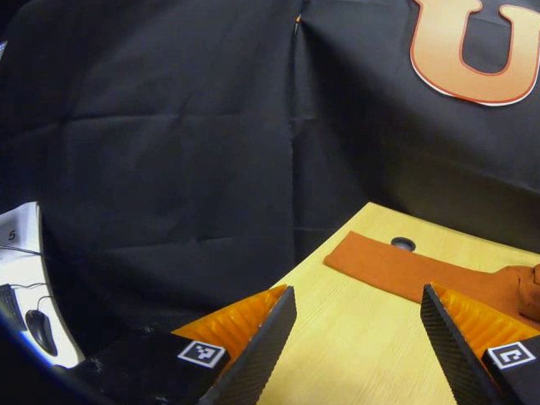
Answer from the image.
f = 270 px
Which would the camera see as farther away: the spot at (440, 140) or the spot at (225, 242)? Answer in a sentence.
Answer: That's the spot at (225, 242).
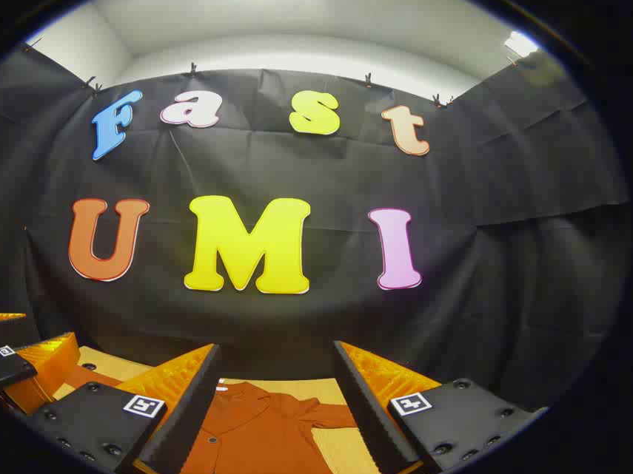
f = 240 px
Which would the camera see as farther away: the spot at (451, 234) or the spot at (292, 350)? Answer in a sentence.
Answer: That's the spot at (451, 234).
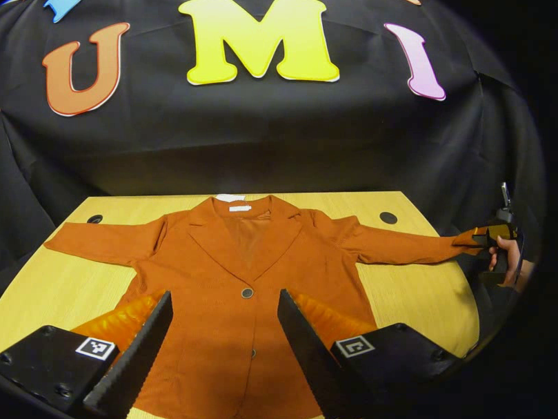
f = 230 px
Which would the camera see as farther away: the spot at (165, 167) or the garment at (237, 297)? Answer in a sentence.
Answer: That's the spot at (165, 167).
